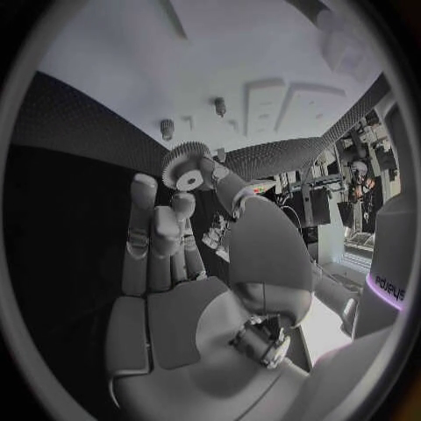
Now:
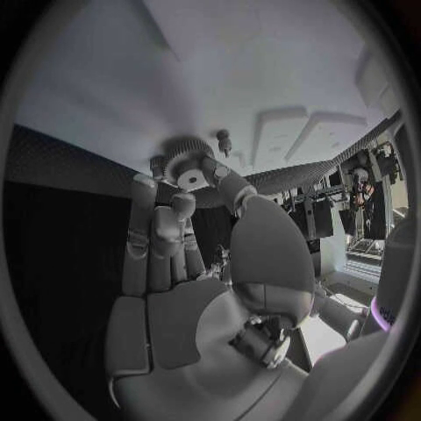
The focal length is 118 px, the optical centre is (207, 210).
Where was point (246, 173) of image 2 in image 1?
[242, 144]
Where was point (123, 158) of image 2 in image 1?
[138, 120]
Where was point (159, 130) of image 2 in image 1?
[170, 95]
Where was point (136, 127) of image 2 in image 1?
[154, 91]
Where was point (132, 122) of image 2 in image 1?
[151, 87]
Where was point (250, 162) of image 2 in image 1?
[244, 131]
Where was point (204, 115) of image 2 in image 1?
[205, 84]
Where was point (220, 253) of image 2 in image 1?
[217, 218]
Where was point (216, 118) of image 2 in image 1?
[213, 88]
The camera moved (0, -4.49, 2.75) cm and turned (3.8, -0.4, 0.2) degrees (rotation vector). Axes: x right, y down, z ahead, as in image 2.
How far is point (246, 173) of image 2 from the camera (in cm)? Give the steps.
Same point in image 1: (242, 144)
Lens distortion: too large to triangulate
Depth ≈ 23.6 cm
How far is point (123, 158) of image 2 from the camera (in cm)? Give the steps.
Same point in image 1: (138, 120)
Lens distortion: too large to triangulate
Depth ≈ 11.2 cm
